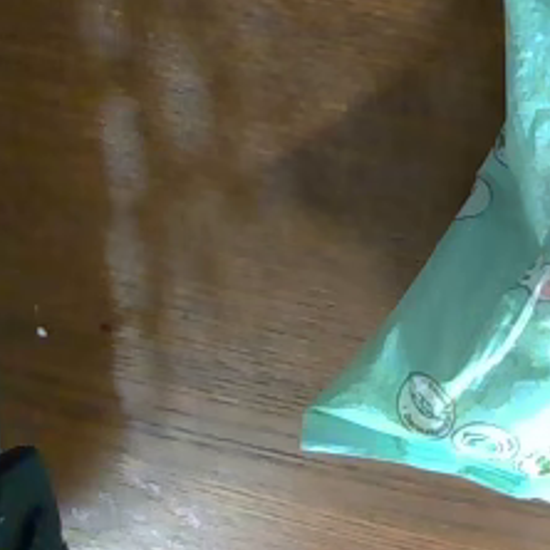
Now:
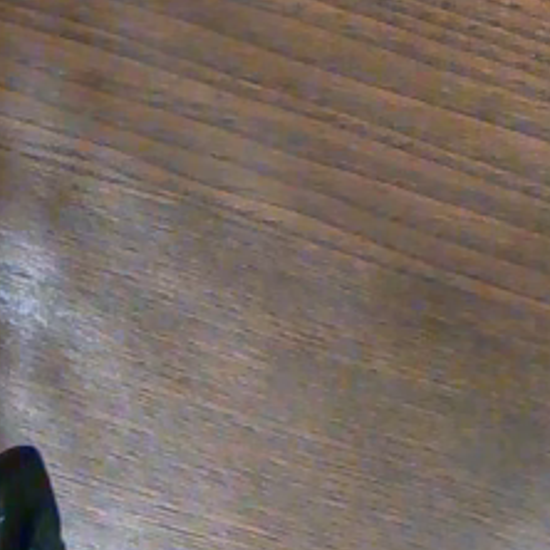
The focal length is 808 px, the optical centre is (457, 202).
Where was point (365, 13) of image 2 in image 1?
out of view
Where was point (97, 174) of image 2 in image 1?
out of view
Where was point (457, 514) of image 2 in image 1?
out of view
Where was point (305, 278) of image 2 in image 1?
out of view
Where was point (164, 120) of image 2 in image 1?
out of view
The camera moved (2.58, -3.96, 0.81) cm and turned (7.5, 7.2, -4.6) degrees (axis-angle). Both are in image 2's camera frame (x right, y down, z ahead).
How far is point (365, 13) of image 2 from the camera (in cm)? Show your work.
Same point in image 1: out of view, so can't triangulate
Estimated depth ≈ 15.1 cm
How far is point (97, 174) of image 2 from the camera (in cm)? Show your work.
Same point in image 1: out of view, so can't triangulate
Estimated depth ≈ 16.5 cm
